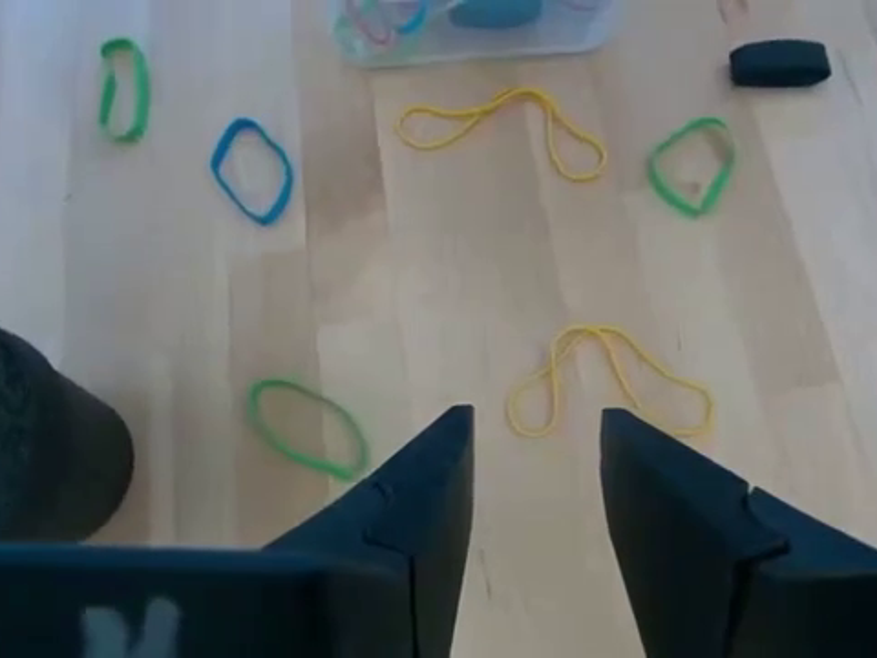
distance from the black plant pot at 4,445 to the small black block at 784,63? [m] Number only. 0.451
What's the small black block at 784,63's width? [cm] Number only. 2.7
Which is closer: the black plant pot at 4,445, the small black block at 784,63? black plant pot
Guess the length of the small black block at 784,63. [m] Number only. 0.058
